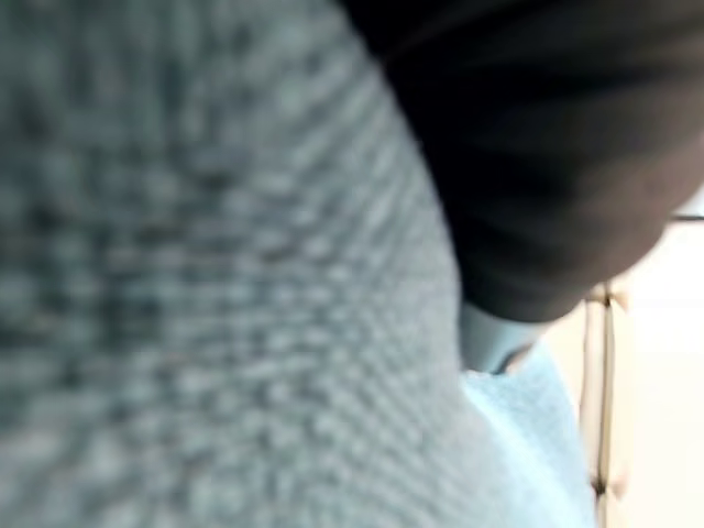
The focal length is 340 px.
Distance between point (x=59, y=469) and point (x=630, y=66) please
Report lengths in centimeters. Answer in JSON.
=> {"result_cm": 10.1}
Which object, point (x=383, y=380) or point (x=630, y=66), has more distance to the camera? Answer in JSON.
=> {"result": "point (x=383, y=380)"}
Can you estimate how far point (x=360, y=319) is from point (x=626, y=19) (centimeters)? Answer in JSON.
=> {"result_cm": 4.9}
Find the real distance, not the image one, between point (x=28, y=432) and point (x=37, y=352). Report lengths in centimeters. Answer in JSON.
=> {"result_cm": 2.7}
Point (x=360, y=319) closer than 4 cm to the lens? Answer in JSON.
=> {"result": false}
